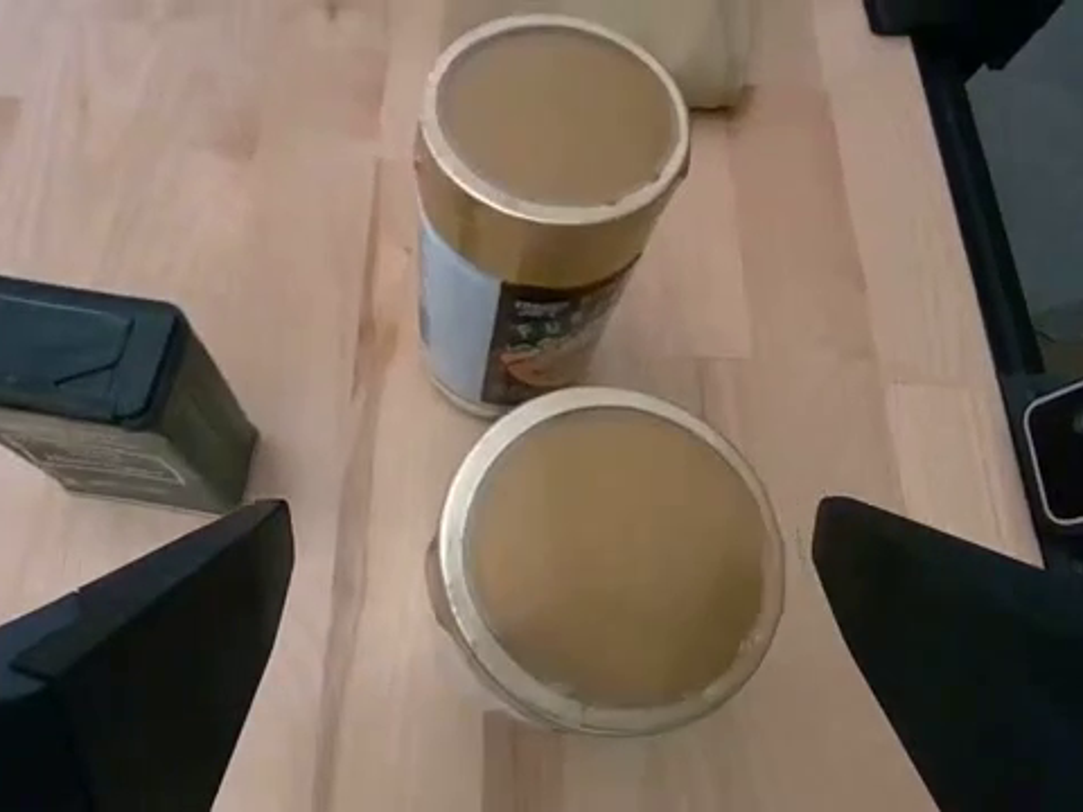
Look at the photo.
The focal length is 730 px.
Estimate the round tan-topped seasoning jar's real width, not how big it looks in the image. [cm] Just the number.
Answer: 5.8
distance the dark green rectangular tin @ column 77, row 389 and the round tan-topped seasoning jar @ column 603, row 553
[cm] Just the number.
Answer: 11.6
Report the depth value at the round tan-topped seasoning jar. [cm] Just the number.
Answer: 12.1
